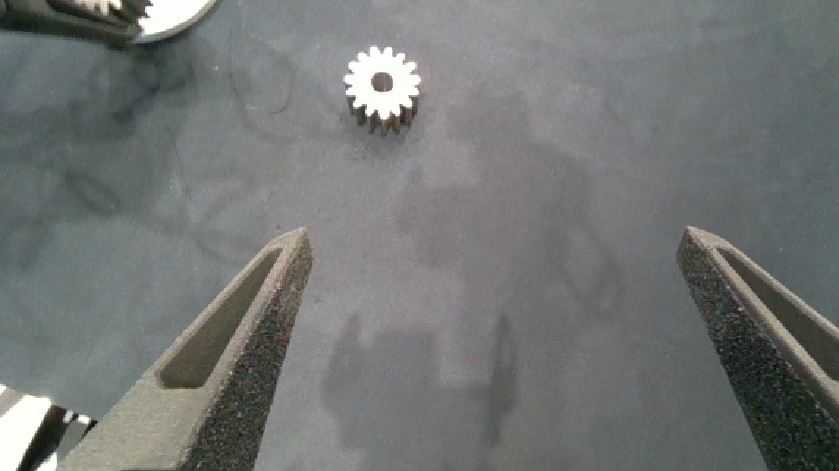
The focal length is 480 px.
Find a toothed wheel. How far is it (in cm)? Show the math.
Pixel: (380, 79)
Edge pixels: (345, 75), (417, 104)
Size in the image = sqrt((417 - 345)^2 + (104 - 75)^2) = 78 px
True size ≈ 5.1 cm
Distance from the camera = focal length * true size / size in the image = 480 * 5.1 / 78 = 31.4 cm
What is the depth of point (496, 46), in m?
0.357
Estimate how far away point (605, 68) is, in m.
0.365
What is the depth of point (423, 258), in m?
0.334
